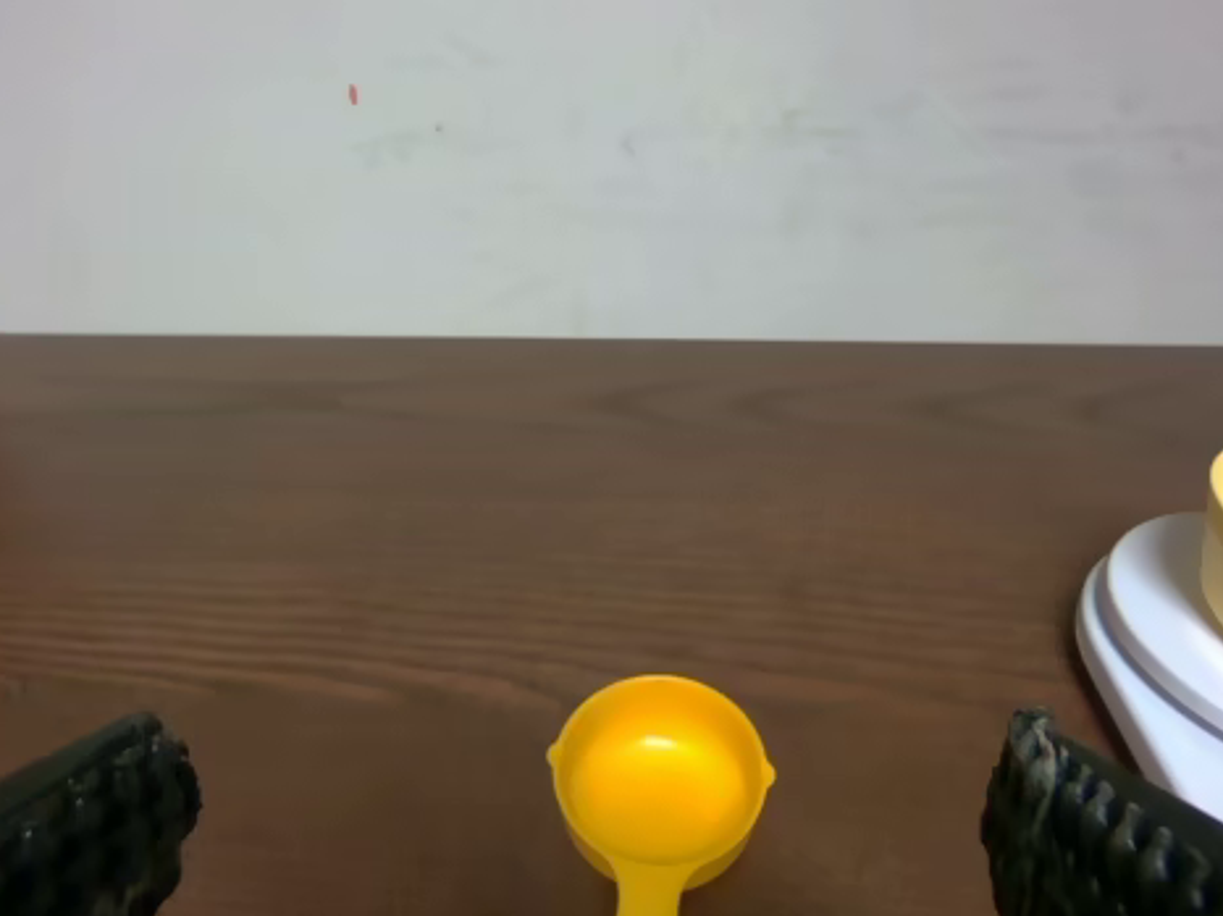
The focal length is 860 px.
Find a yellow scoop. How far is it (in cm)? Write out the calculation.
Pixel: (654, 757)
Endpoints: (623, 680), (703, 880)
Span in pixels = √((703 - 623)² + (880 - 680)²) = 215 px
Physical span ≈ 6.8 cm
Distance = focal length · physical span / span in pixels = 860 · 6.8 / 215 = 27.2 cm
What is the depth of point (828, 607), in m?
0.362
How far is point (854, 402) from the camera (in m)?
0.521
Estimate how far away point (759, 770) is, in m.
0.271
